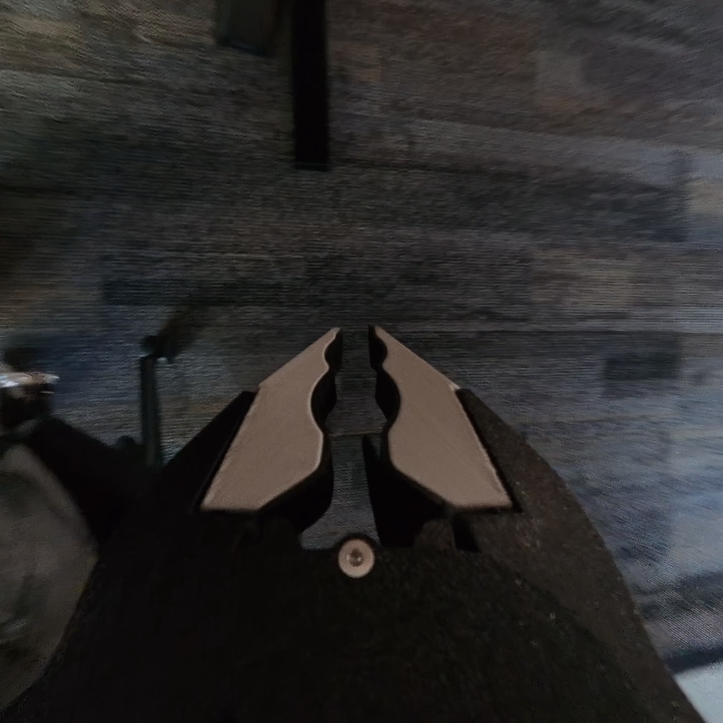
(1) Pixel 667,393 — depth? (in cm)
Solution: 91.1 centimeters
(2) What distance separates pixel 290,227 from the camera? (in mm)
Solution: 695 millimeters
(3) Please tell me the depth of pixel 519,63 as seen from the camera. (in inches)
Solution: 30.1 inches
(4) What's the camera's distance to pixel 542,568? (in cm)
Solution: 5.4 centimeters
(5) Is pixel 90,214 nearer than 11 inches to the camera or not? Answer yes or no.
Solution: No
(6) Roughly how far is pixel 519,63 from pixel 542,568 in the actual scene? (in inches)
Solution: 43.7 inches
